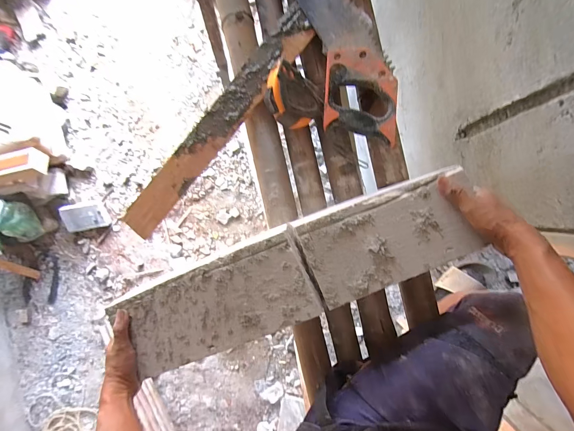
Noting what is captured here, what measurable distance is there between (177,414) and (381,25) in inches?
113.16

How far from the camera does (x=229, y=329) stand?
17.46 inches

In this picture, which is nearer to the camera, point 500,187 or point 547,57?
point 547,57

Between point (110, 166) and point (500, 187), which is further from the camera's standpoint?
point (110, 166)

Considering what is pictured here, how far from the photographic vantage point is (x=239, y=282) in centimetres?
43.6

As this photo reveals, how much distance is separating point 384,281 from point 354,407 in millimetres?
185

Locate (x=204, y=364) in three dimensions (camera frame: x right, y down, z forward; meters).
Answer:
(-0.668, 1.204, 2.345)

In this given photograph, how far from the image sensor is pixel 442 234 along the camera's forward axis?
409 millimetres

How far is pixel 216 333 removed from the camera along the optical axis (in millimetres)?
449

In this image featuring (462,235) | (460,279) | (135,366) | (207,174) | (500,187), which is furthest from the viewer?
(207,174)

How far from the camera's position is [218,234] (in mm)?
2308

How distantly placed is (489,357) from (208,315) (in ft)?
1.33

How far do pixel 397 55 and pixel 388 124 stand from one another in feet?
2.78

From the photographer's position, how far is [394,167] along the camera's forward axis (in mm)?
483

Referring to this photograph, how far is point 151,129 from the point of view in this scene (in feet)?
7.59

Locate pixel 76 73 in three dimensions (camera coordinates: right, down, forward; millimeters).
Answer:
(-1635, -1101, 2260)

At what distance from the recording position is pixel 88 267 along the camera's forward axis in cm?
235.0

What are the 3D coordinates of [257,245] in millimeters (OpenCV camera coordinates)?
(-43, 44, 427)

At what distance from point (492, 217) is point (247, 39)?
1.525ft

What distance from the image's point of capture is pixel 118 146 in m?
2.30

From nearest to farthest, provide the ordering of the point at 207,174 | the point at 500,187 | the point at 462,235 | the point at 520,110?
the point at 462,235 < the point at 520,110 < the point at 500,187 < the point at 207,174

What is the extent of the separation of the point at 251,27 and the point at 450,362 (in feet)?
2.00

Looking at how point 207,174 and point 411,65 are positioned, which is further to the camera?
point 207,174
